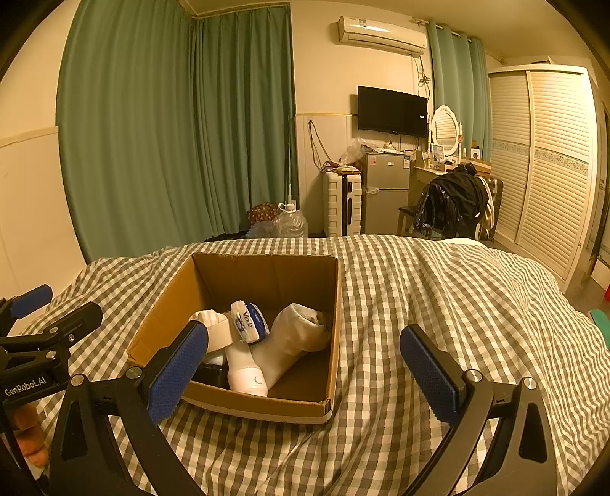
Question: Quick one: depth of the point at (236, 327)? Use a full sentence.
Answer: The point at (236, 327) sits 26 centimetres from the camera.

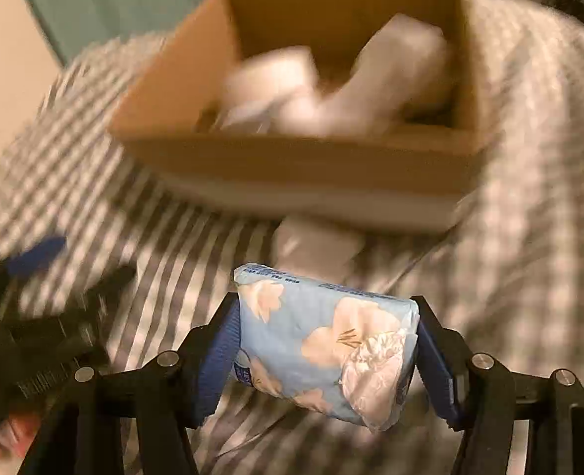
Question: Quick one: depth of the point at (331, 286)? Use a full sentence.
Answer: The point at (331, 286) sits 11 centimetres from the camera.

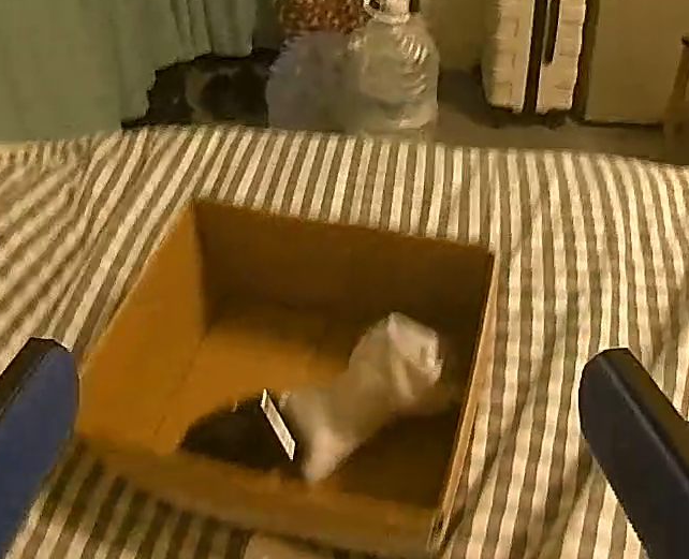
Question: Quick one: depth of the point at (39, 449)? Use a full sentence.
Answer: The point at (39, 449) sits 9 centimetres from the camera.

